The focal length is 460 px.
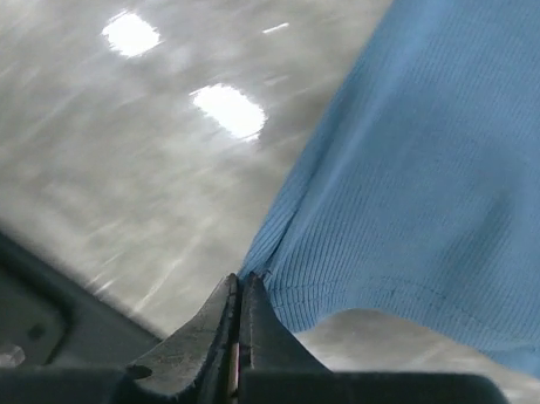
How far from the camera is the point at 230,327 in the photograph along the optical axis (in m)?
0.100

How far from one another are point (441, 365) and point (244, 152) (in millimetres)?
116

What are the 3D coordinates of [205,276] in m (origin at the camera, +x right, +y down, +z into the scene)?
(-0.026, 0.031, 0.186)

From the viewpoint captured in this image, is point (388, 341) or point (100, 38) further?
point (388, 341)

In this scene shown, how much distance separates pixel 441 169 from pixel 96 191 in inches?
5.09

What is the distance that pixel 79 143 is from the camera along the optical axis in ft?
0.578

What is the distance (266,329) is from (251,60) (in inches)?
3.77

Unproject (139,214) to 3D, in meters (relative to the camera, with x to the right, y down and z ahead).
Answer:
(-0.052, 0.005, 0.182)

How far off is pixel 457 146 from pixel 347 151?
3.7 cm

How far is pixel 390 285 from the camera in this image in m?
0.171

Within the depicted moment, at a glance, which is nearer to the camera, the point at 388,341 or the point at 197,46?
the point at 197,46

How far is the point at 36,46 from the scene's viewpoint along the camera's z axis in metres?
0.167

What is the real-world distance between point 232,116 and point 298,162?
0.092ft

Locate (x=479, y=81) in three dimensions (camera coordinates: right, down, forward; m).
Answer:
(0.067, -0.038, 0.150)

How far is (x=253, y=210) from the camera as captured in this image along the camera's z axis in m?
0.174

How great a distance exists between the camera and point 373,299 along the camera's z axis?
173 mm

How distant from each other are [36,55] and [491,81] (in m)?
0.157

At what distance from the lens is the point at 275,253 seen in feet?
0.476

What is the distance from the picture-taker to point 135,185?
178 mm

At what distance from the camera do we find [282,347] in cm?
8.7

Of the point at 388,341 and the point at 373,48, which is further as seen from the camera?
the point at 388,341
